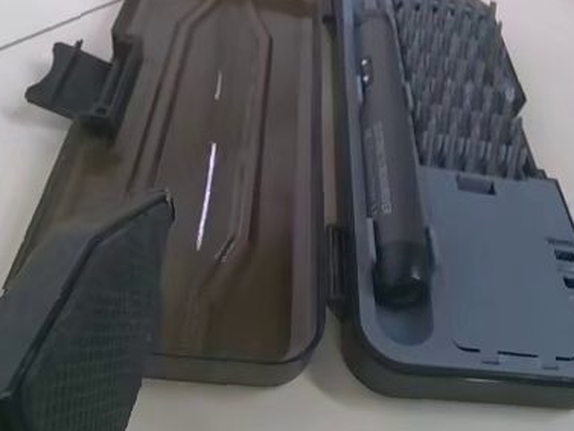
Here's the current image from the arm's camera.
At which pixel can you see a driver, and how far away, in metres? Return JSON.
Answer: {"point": [389, 183], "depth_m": 0.183}
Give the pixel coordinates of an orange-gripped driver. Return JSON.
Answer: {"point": null}
